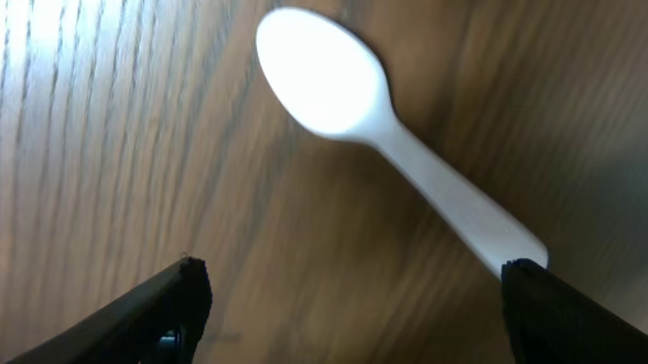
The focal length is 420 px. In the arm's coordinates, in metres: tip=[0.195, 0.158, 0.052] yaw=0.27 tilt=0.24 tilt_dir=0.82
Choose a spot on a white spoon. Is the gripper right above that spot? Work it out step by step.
White spoon: pixel (322, 68)
Going straight down, the gripper lands at: (310, 167)
Gap right in the image ≈ 0.004 m
Gap up in the image ≈ 0.037 m
Image right, in the arm's axes = (cos(yaw), sin(yaw)) = (cos(0.27), sin(0.27)) = (0.964, 0.267)
Image up, in the arm's axes = (-sin(yaw), cos(yaw)) = (-0.267, 0.964)
Move = gap right × image right + gap up × image up = 0.004 × (0.964, 0.267) + 0.037 × (-0.267, 0.964) = (-0.006, 0.037) m
New position = tip + move = (0.195, 0.158) + (-0.006, 0.037) = (0.189, 0.195) m
Length of the move = √((-0.006)² + 0.037²) = 0.037 m
Lined up (within 0.02 m)? 0.037 ≥ 0.02, so no
